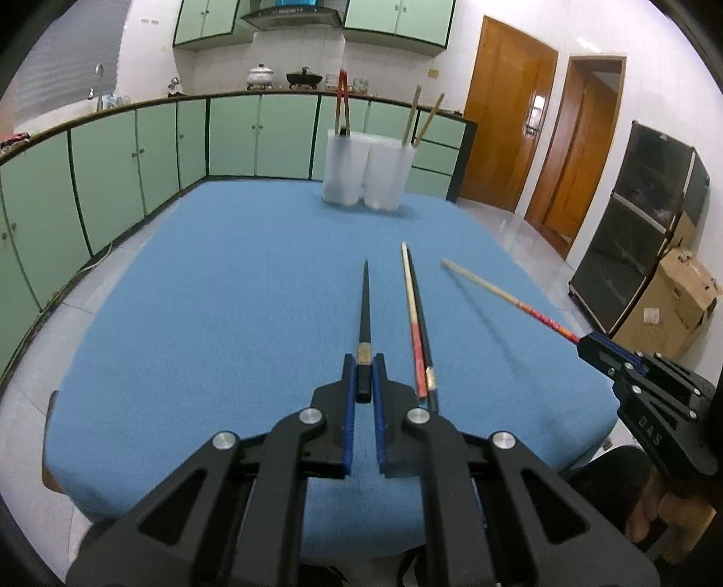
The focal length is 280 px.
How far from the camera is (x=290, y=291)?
266 mm

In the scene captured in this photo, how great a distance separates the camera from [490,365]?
0.756ft

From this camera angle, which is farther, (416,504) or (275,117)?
(275,117)

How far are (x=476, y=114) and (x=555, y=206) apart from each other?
4.332 ft

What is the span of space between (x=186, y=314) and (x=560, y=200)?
3.316 meters

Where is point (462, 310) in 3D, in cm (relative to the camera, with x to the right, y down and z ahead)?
(10.8, 1.6, 28.8)

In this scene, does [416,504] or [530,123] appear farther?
[530,123]

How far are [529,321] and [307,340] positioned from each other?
258 mm

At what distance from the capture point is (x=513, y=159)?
229.5 centimetres

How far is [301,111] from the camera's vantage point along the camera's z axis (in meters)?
1.681

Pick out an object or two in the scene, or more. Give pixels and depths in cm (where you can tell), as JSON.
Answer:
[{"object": "blue table", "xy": [226, 289], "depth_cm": 25.3}, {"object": "white two-cup holder", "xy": [367, 170], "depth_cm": 43.5}, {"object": "red-and-tan chopstick", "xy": [412, 312], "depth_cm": 26.4}, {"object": "cardboard box", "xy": [678, 303]}, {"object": "dark appliance", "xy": [642, 226]}, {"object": "black chopstick", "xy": [365, 312]}]

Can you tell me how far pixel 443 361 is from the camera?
22.7 centimetres

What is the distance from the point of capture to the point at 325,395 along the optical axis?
9.2 cm

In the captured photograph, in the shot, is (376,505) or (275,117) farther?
(275,117)

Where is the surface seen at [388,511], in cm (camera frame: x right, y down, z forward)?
(1.5, 12.7, 12.7)

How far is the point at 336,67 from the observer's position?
183.7 centimetres

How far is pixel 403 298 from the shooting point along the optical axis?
28.7 centimetres

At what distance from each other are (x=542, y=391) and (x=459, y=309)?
127 millimetres
